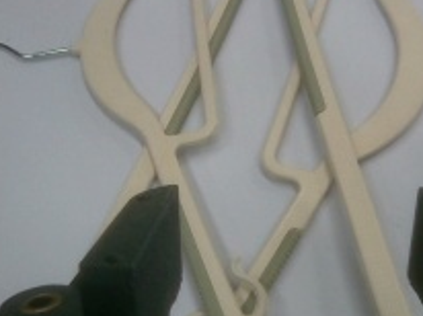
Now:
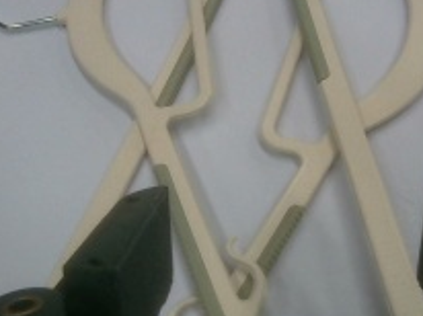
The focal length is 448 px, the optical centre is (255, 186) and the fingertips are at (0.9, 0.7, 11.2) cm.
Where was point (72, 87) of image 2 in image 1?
[86, 114]
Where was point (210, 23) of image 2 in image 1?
[215, 57]
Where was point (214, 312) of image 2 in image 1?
out of view
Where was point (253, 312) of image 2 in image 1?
out of view
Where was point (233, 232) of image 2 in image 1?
[236, 253]
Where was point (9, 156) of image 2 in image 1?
[25, 178]
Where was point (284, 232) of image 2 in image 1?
[283, 253]
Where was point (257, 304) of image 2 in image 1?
out of view
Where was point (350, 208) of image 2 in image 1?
[344, 231]
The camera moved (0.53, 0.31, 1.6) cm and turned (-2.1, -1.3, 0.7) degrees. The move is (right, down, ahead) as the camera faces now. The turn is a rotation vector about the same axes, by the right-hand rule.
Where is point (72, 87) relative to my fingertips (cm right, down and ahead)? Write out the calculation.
Same point in image 1: (86, 114)
Lens distortion: small
With the camera's turn undone = (86, 114) rotated by (2.1, 1.3, -0.7) degrees = (96, 100)
Disparity in x = 96 - 72 = 24 px
Pixels from centre = 96 - 255 = -159 px
Depth = (focal length × move right - pixels from centre × move ahead) / disparity = (448 × 0.53 - (-159) × 1.6) / 24 = (237.44 - (-254.4)) / 24 = 491.84 / 24 = 20.5 cm
Right of the camera = (x - centre x) × depth / focal length = (72 - 255) × 20.5 / 448 = -8.4 cm
Down from the camera = (y - centre y) × depth / focal length = (87 - 186) × 20.5 / 448 = -4.5 cm
From the fingertips = (right, down, depth) - fingertips = (-8.4, -4.5, 20.5) - (0.9, 0.7, 11.2) = (-9.3, -5.2, 9.3) cm
Between the fingers? no
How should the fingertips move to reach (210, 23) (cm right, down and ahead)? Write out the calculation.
Same point in image 1: (215, 57)
Lens distortion: small
With the camera's turn undone = (215, 57) rotated by (2.1, 1.3, -0.7) degrees = (223, 40)
Disparity in y = 40 - 23 = 17 px
Pixels from centre = 40 - 186 = -146 px
Depth = (focal length × move down - pixels from centre × move ahead) / disparity = (448 × 0.31 - (-146) × 1.6) / 17 = (138.88 - (-233.6)) / 17 = 372.48 / 17 = 21.9 cm
Right of the camera = (x - centre x) × depth / focal length = (210 - 255) × 21.9 / 448 = -2.2 cm
Down from the camera = (y - centre y) × depth / focal length = (23 - 186) × 21.9 / 448 = -8.0 cm
From the fingertips = (right, down, depth) - fingertips = (-2.2, -8.0, 21.9) - (0.9, 0.7, 11.2) = (-3.1, -8.7, 10.7) cm
Between the fingers? no
